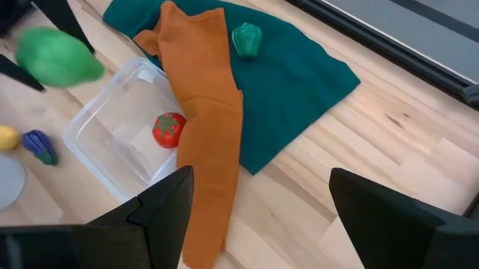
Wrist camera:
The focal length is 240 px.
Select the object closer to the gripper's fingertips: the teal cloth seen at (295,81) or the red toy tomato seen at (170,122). red toy tomato
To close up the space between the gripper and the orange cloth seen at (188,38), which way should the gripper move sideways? left
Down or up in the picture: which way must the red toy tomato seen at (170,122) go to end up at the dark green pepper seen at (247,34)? up
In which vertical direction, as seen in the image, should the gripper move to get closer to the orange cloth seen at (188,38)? up
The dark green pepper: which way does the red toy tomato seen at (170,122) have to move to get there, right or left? right
